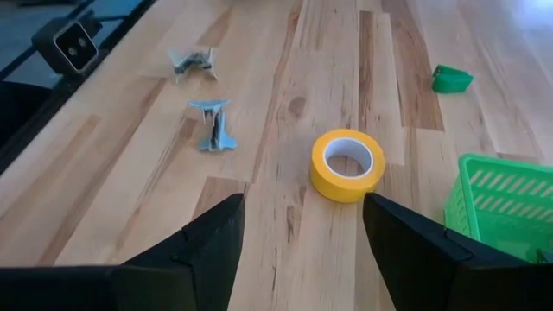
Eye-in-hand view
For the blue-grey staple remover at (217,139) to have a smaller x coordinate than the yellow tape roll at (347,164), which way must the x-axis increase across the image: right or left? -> Right
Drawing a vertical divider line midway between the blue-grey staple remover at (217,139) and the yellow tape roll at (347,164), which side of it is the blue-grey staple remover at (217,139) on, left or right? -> Left
